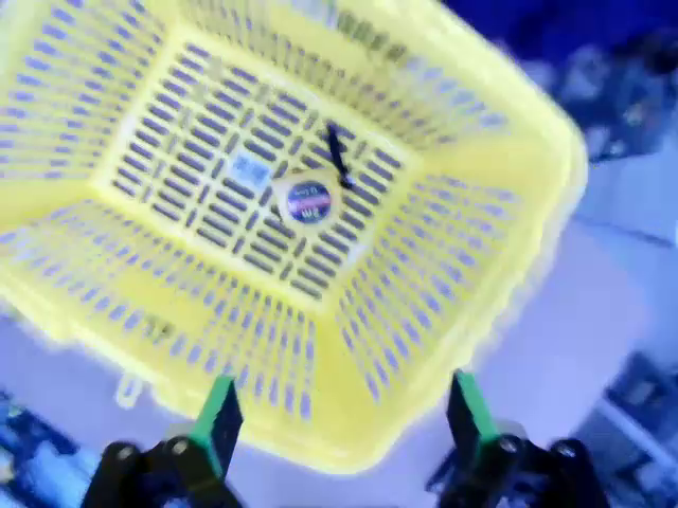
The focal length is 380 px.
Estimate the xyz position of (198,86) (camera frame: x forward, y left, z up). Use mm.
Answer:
(322, 133, 167)

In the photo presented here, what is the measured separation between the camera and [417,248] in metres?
0.29

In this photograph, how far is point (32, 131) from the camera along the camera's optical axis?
0.21 meters

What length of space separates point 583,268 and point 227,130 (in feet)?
1.44

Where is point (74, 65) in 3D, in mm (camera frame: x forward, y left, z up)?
(211, 197, 147)

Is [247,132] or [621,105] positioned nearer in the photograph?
[247,132]

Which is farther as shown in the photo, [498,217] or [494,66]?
[498,217]

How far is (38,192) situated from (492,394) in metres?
0.54

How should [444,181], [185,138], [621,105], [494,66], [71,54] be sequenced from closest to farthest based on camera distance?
[494,66] < [71,54] < [444,181] < [185,138] < [621,105]

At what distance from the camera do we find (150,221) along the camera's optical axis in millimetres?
348

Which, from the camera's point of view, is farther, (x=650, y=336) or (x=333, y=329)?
(x=650, y=336)

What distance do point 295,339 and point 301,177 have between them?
14.1 cm

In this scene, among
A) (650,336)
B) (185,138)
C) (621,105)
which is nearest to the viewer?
(185,138)

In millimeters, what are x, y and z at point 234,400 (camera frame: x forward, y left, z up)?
(125, 36, -48)

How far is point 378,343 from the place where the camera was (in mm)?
276

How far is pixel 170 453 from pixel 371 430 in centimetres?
16.6

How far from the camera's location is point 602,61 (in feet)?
3.17

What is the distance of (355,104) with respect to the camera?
31.1 centimetres

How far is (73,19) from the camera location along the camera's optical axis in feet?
0.59

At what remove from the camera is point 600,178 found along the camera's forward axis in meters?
1.28

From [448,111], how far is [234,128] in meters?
0.20

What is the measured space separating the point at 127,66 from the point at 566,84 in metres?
1.45

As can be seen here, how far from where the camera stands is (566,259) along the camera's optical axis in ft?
1.34
